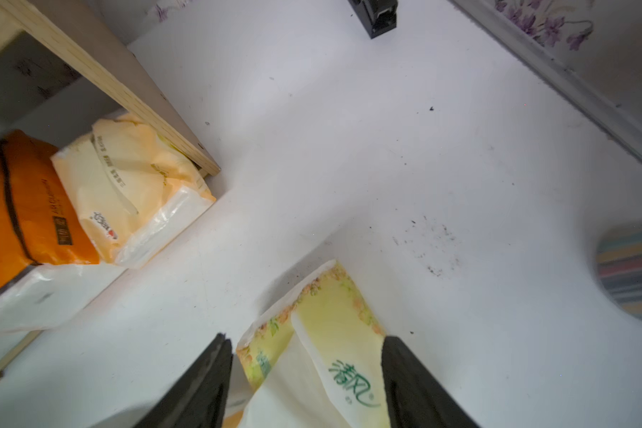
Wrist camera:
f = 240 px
The gripper needs to line up with the pale-yellow plastic-wrapped tissue pack located at (136, 189); what side-to-side move does that take? Round it.
=> 14 cm left
The gripper needs to line up with the orange plastic-wrapped tissue pack located at (20, 230); what side-to-side move does that take? Round it.
=> 21 cm left
find the forward offset of the orange plastic-wrapped tissue pack located at (20, 230) from the fingertips along the approach axis
Round it.
=> 9 cm
How much reach is still needed along the approach axis to get level with the pale-yellow plastic-wrapped tissue pack located at (136, 189)? Round it.
=> 12 cm
